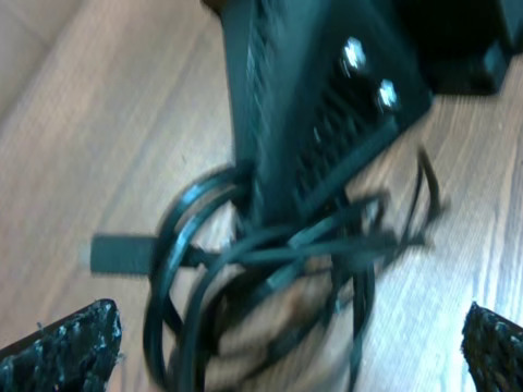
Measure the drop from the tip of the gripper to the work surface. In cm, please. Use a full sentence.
The fingertips are 26.5 centimeters off the work surface.
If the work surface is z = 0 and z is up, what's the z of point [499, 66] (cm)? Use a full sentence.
Relative to the work surface, the height of point [499, 66] is 27.2 centimeters.
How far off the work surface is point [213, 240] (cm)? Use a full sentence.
Point [213, 240] is 0.0 centimeters above the work surface.
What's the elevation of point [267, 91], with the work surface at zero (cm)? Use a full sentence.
Point [267, 91] is 28.0 centimeters above the work surface.
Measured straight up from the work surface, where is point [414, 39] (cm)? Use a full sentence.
Measured up from the work surface, point [414, 39] is at 27.3 centimeters.
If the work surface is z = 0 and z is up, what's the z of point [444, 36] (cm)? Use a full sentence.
Relative to the work surface, the height of point [444, 36] is 27.5 centimeters.
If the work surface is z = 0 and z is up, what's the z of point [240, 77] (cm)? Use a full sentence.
Point [240, 77] is 27.1 centimeters above the work surface.
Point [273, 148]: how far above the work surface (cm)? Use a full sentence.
Point [273, 148] is 27.3 centimeters above the work surface.
